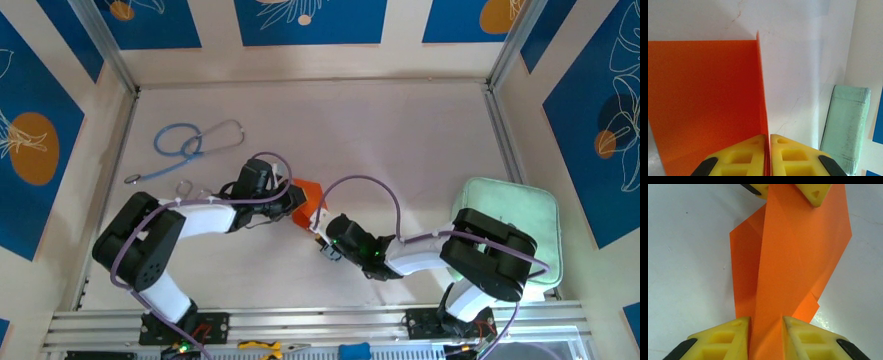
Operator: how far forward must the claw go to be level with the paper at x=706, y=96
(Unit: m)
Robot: 0.024 metres
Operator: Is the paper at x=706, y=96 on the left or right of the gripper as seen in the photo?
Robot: Left
